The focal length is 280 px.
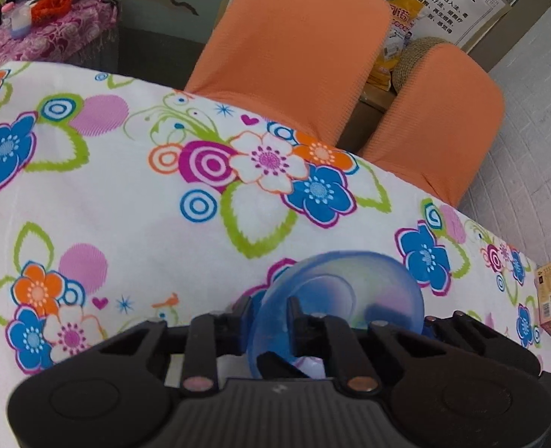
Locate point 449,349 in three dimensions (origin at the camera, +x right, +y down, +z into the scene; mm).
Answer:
(54, 38, 68)

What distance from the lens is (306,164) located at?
0.828 ft

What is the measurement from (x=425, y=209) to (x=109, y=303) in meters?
0.325

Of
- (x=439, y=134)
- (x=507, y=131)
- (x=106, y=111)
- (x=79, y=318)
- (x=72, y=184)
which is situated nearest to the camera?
(x=79, y=318)

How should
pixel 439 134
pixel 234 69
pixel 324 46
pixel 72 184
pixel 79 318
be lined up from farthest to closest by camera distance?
1. pixel 439 134
2. pixel 234 69
3. pixel 324 46
4. pixel 72 184
5. pixel 79 318

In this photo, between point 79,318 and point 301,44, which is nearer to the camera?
point 79,318

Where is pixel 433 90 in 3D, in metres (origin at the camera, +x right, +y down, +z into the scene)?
(0.400, -0.345, 0.575)

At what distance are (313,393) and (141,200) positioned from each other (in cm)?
17.1

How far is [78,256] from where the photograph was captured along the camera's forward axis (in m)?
0.146

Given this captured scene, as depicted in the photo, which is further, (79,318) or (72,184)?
(72,184)

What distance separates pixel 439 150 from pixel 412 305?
710 millimetres

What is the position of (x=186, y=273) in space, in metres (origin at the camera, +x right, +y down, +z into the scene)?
(-0.057, 0.031, 0.169)

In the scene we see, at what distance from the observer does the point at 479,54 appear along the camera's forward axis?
777mm

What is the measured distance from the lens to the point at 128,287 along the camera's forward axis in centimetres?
15.1

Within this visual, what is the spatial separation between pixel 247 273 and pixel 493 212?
0.926m

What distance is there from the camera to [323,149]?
276 mm

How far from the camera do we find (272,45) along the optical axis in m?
0.538

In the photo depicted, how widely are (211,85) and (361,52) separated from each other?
0.354m

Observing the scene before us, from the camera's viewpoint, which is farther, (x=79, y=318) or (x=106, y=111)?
(x=106, y=111)

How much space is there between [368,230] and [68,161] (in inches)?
10.28

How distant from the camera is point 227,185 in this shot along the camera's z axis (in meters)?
0.212

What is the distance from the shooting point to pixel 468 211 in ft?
2.781

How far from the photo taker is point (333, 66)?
0.544 m
